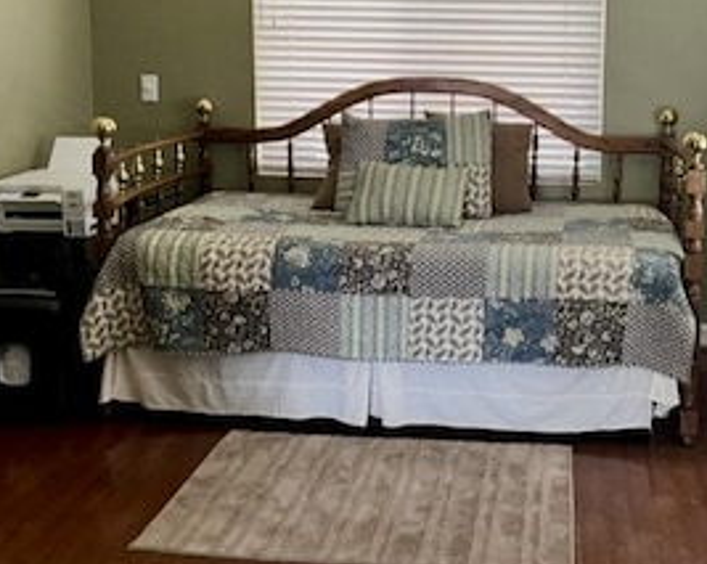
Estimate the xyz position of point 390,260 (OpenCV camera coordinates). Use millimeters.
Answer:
(120, -68, 3123)

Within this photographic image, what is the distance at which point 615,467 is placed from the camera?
294 centimetres

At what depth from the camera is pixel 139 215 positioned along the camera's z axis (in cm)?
382

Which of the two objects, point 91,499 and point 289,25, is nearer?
point 91,499

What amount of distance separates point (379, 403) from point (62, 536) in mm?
1007

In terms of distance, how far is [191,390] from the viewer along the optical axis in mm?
3395

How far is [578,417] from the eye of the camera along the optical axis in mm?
3126

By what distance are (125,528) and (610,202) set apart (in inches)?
87.9

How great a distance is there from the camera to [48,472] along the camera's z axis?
306cm

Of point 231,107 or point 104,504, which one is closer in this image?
point 104,504

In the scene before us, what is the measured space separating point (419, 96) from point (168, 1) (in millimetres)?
1084

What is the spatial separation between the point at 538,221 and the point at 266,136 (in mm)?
1208

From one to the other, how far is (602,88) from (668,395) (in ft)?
4.61

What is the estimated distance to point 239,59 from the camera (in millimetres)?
4158

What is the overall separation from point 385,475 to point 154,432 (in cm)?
81

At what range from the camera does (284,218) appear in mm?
3602

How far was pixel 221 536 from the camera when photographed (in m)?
2.62

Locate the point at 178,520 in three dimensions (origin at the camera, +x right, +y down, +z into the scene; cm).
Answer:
(-43, 60, 272)

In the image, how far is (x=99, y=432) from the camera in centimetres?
335

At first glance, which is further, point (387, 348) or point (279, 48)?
point (279, 48)

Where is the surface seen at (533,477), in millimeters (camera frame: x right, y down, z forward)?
(519, 559, 2889)
